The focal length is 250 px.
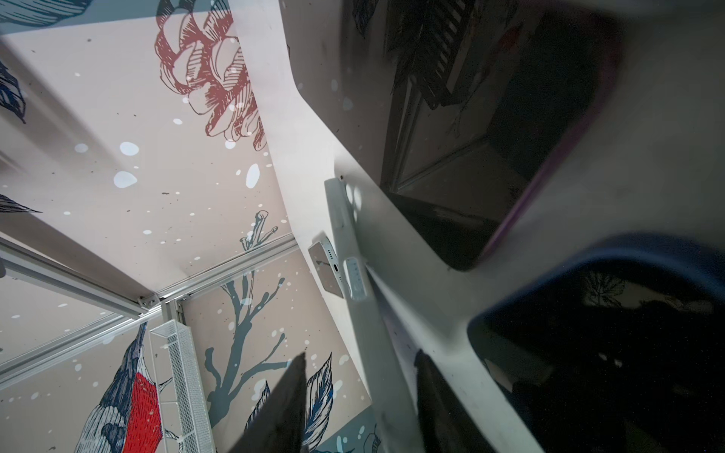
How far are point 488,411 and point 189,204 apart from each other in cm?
58.5

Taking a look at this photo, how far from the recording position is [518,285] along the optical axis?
7.4 cm

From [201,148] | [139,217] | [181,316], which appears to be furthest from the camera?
[181,316]

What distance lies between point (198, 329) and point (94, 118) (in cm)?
50.5

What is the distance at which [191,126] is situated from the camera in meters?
0.411

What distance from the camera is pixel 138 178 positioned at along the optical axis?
1.416 ft

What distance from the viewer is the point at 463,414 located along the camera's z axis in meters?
0.067

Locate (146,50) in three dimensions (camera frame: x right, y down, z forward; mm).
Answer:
(-268, -202, 318)

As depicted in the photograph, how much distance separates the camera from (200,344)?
25.38 inches

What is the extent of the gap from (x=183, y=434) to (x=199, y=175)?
1.616 ft

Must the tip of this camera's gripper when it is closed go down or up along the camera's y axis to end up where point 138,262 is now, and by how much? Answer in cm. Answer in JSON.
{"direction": "down", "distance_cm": 2.9}

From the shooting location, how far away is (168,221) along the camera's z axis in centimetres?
52.5

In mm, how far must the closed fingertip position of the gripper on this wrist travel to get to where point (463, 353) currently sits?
54

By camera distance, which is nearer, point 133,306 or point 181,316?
point 133,306

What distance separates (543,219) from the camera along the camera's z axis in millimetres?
60

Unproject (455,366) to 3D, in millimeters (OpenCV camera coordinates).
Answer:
(50, 69, 132)

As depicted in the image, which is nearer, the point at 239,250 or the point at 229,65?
the point at 229,65

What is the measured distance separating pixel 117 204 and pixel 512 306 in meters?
0.603

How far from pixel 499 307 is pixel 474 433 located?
0.030m

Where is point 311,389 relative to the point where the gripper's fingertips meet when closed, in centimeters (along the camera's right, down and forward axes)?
(-11.9, 32.4, 52.4)

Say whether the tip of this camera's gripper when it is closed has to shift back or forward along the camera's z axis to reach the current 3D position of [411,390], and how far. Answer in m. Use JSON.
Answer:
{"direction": "forward", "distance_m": 0.098}

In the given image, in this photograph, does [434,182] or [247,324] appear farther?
[247,324]

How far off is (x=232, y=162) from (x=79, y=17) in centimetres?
24.7

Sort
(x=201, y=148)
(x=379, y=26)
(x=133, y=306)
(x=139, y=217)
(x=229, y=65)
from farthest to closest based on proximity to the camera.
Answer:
(x=133, y=306), (x=139, y=217), (x=201, y=148), (x=229, y=65), (x=379, y=26)

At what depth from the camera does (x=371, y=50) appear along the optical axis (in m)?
0.083

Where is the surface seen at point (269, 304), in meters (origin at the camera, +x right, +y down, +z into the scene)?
(-0.253, 0.210, 0.706)

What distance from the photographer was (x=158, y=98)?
14.25 inches
